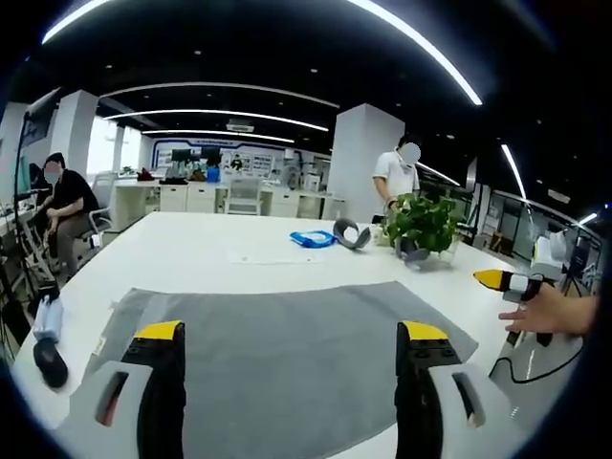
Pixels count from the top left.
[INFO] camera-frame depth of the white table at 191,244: 24.1 in
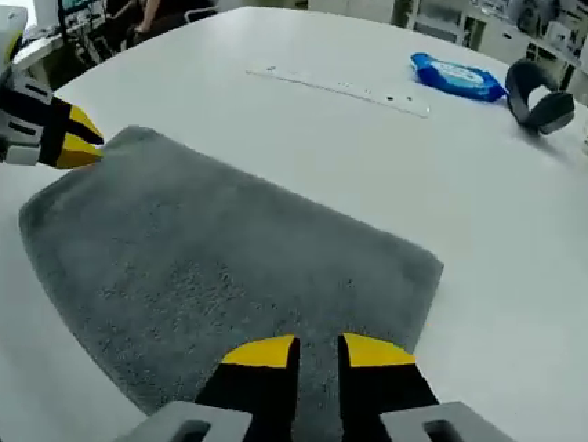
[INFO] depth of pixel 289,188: 10.0 in
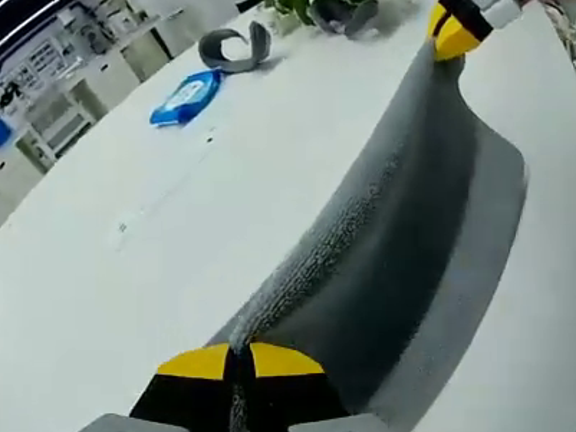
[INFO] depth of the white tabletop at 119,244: 15.3 in
